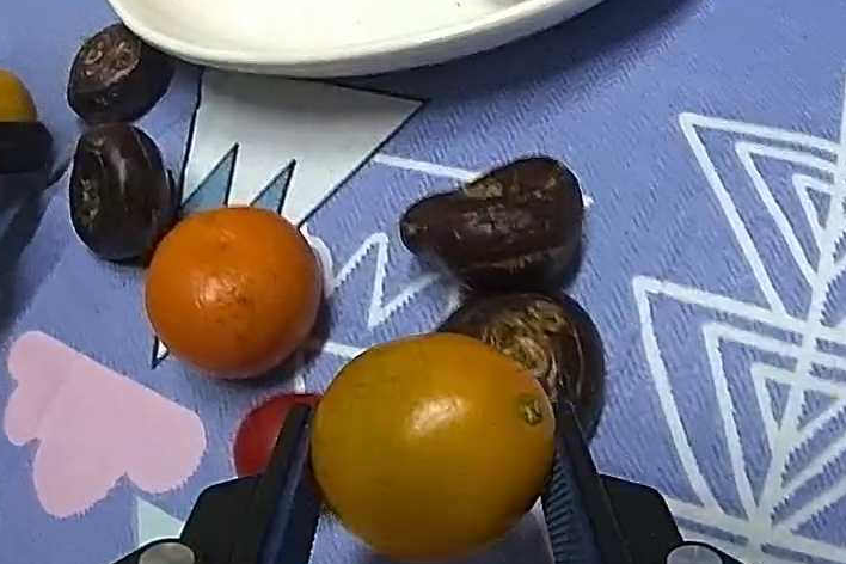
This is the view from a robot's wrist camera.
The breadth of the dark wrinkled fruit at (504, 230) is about 43 millimeters.
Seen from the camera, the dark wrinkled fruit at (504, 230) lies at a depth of 161 millimeters.
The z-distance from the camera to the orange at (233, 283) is 168 millimeters.
